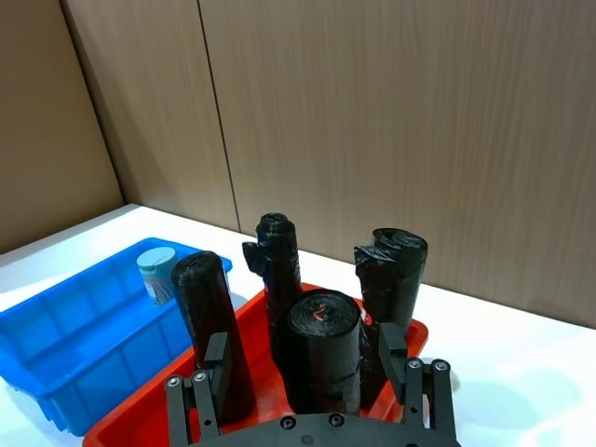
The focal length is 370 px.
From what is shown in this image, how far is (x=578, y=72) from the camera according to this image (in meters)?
0.32

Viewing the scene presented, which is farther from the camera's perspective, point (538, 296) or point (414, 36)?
point (538, 296)

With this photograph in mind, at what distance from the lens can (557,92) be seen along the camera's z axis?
33.8 centimetres

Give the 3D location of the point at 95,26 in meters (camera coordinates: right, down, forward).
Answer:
(-0.397, -0.391, 0.719)

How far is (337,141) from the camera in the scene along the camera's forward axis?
1.647 feet

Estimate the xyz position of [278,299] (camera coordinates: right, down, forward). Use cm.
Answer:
(-1.7, 7.6, 36.9)

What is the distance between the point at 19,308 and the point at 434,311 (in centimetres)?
49.4

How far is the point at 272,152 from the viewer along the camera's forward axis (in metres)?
0.58

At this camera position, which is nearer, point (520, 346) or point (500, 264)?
point (520, 346)

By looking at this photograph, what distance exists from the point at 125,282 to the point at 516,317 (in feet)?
1.70

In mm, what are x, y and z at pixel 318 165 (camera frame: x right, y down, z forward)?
(32, -86, 538)

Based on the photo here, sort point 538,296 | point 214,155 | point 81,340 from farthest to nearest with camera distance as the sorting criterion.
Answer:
point 214,155
point 81,340
point 538,296

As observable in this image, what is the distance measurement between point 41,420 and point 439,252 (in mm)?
483

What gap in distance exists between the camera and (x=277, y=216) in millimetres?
355

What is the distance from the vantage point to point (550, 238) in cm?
39.2

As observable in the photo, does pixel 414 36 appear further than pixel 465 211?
No

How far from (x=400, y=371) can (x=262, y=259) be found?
231 millimetres

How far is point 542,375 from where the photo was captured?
1.158ft

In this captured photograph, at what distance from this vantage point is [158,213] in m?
0.84

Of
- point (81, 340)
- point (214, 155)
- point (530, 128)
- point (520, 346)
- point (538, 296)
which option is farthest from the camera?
point (214, 155)

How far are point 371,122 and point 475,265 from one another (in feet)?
0.73

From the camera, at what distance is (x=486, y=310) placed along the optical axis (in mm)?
448

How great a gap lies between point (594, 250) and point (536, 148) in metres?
0.12
